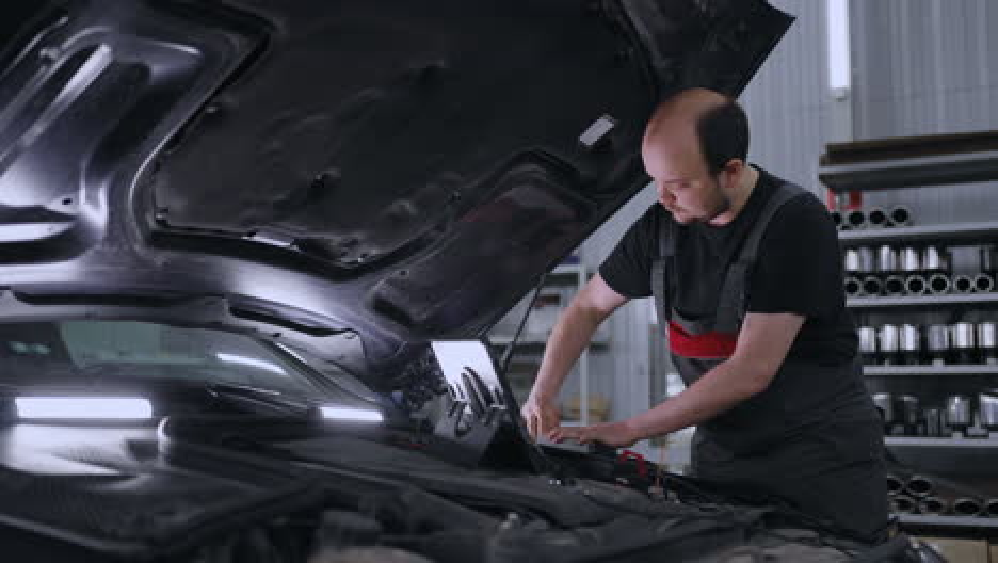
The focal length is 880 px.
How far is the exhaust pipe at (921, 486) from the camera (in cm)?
373.8
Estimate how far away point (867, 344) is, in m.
4.04
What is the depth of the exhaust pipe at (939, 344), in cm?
395.3
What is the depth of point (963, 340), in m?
3.89
